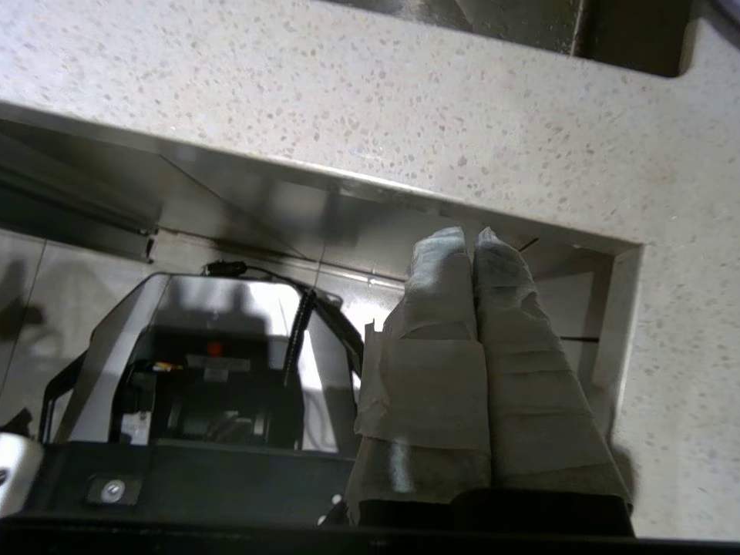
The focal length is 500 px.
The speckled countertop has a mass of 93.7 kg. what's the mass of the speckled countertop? The speckled countertop's mass is 93.7 kg.
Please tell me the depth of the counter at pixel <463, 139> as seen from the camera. 271 millimetres.
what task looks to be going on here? No clear task is visible; the gripper is empty and held beside a counter, over the floor.
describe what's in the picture A wrist camera view of two tape-wrapped gripper fingers beside a pale speckled countertop, with a black and grey piece of equipment on the tiled floor below and part of a dark basin at the top.
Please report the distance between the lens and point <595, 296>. 302 millimetres.
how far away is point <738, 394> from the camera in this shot 245 millimetres.
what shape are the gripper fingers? long, tapering to narrow tips
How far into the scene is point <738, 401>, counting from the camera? 245 millimetres.
